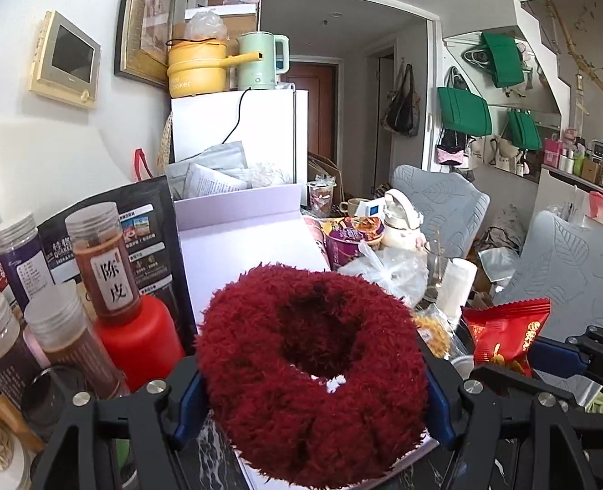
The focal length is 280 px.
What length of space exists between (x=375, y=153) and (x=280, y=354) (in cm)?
330.4

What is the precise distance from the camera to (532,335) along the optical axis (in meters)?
0.091

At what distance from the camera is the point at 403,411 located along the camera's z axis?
6.7 cm

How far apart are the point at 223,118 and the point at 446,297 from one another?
89.4 cm

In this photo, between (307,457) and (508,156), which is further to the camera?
(508,156)

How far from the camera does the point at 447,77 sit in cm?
158.4

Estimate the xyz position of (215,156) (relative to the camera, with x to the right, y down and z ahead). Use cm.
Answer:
(-18.8, -19.4, 57.1)

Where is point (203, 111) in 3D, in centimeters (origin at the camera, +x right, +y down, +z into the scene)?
(-35.2, -48.1, 88.0)

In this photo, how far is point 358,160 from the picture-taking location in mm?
3444

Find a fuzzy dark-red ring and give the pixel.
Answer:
(313, 372)

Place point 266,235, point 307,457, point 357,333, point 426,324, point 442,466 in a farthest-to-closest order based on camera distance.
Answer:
point 266,235 > point 426,324 > point 442,466 > point 357,333 > point 307,457

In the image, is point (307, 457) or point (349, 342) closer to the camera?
point (307, 457)

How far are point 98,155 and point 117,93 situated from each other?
23.8cm

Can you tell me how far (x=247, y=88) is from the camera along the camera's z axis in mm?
912

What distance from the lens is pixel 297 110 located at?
97.1 centimetres

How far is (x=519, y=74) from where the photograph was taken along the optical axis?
4.589 feet

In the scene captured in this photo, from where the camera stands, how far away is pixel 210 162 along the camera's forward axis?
57.3 centimetres

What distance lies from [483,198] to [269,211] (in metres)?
0.541
